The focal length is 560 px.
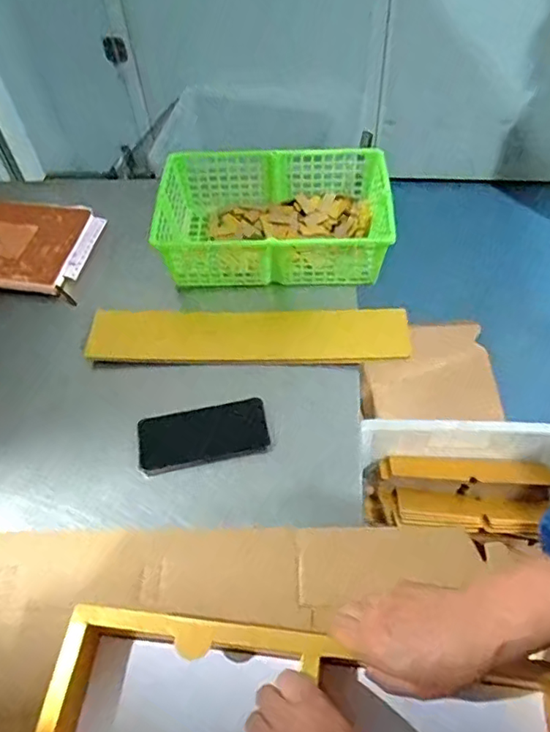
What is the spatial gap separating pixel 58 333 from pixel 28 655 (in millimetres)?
440

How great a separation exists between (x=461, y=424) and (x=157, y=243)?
79.1cm

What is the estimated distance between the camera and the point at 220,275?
0.809 meters

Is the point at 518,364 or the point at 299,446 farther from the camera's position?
the point at 518,364

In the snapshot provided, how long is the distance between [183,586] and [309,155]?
63.6 cm

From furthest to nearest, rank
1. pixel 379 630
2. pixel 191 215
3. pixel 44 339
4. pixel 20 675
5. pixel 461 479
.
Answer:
pixel 461 479, pixel 191 215, pixel 44 339, pixel 20 675, pixel 379 630

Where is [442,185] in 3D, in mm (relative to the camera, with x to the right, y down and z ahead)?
(542, -585, 1825)

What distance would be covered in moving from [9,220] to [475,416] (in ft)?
4.029

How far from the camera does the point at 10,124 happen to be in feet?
5.917

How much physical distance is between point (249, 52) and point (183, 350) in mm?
1420

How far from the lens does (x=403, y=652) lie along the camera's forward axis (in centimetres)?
38.1

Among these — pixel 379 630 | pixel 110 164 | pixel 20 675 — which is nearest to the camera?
pixel 379 630

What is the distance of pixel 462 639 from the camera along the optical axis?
37.0cm

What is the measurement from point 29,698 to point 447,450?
0.989 m

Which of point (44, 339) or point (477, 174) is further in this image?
point (477, 174)

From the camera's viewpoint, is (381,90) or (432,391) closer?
(432,391)

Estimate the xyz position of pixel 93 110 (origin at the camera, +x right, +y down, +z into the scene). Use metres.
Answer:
(-0.584, -0.824, 1.815)

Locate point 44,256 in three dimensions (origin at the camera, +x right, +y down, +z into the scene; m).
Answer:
(-0.356, -0.170, 0.868)

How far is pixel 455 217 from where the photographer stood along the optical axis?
5.937ft

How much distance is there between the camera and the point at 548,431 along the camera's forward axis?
121.0 cm

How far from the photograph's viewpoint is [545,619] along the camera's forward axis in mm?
358

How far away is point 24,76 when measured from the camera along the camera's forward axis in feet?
5.614

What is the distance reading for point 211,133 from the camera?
6.853ft
